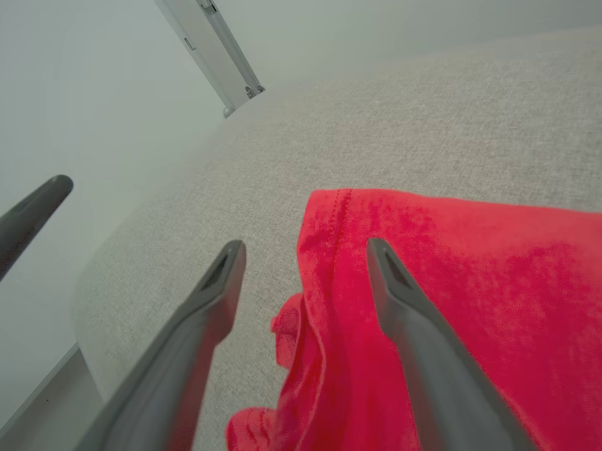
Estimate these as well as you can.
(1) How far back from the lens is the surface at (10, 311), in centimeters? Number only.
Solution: 62.7
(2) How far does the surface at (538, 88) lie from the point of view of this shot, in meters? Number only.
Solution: 0.215
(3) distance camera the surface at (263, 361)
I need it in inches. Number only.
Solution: 7.4
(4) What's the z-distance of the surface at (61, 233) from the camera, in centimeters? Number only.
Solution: 68.8
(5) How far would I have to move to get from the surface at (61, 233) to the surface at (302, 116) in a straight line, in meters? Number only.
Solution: 0.655
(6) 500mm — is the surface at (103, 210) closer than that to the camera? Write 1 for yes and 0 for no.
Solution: 0
